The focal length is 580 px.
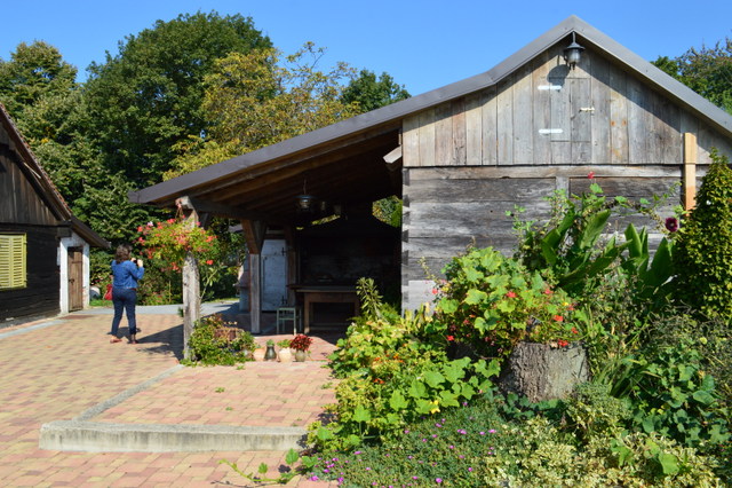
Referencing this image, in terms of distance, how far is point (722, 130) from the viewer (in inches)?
293

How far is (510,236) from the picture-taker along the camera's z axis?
7.90 meters

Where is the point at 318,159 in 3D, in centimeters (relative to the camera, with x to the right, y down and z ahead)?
(-69, -123, 855)

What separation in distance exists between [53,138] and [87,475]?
27.9 metres

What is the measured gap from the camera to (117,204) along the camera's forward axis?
923 inches

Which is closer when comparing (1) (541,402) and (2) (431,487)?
(2) (431,487)

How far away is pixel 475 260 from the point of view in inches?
219

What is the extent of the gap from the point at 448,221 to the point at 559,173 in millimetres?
1593

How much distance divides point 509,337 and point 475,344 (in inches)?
18.4

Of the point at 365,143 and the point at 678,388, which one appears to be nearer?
the point at 678,388

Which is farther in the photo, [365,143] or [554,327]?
[365,143]

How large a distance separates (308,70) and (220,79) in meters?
3.70

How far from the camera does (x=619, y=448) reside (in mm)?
4023

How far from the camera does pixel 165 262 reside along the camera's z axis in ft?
67.7

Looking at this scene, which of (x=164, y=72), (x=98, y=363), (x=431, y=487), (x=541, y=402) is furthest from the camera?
(x=164, y=72)

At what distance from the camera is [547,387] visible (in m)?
4.81

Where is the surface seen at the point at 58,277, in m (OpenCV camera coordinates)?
(-8.64, 0.95, 16.44)

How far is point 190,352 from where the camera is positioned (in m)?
8.28

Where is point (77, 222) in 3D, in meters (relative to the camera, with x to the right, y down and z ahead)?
(-8.38, -0.61, 16.95)

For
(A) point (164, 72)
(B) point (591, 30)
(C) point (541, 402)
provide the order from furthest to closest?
(A) point (164, 72), (B) point (591, 30), (C) point (541, 402)

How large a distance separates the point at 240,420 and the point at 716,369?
13.3 ft

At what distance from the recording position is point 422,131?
25.7 ft

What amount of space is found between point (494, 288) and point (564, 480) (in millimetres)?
1728
